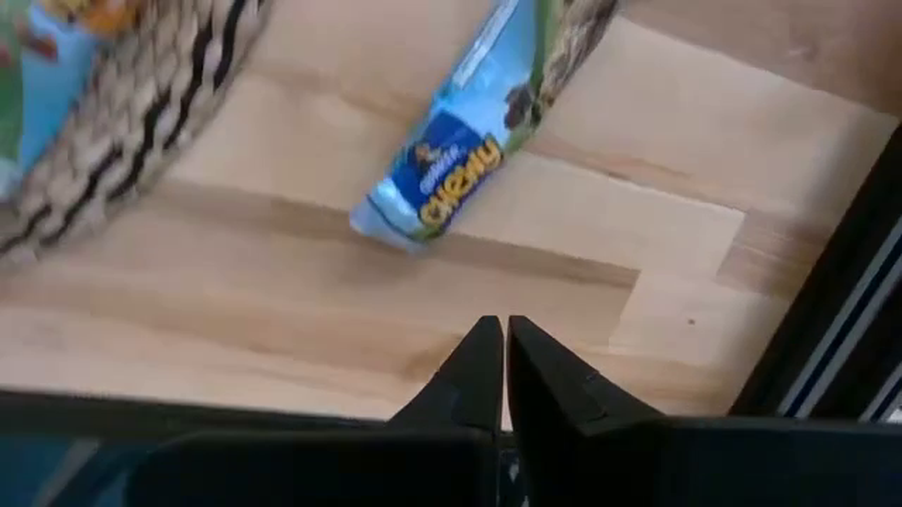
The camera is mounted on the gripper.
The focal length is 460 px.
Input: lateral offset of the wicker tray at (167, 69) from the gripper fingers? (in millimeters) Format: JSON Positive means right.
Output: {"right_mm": -101}
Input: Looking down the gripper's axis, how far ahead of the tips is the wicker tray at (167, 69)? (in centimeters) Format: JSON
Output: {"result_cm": 5.5}
